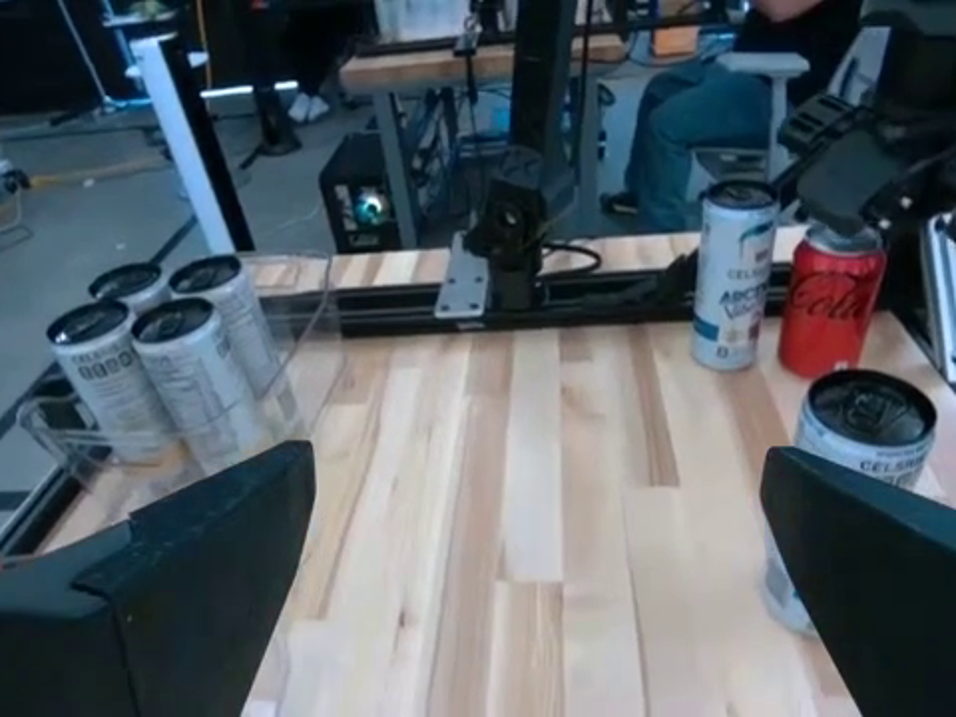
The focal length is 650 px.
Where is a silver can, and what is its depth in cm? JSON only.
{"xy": [741, 202], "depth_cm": 49.7}
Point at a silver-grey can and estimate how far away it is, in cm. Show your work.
Pixel: (180, 329)
Edge pixels: (164, 401), (237, 365)
Apparent size = sqrt((237 - 164)^2 + (401 - 365)^2) = 81 px
Physical size: about 5.4 cm
Distance from the camera = focal length * physical size / apparent size = 650 * 5.4 / 81 = 43.3 cm
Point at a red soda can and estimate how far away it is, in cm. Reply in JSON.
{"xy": [839, 261], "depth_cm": 49.3}
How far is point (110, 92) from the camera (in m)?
4.399
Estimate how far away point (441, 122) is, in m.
2.706
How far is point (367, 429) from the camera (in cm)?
56.6
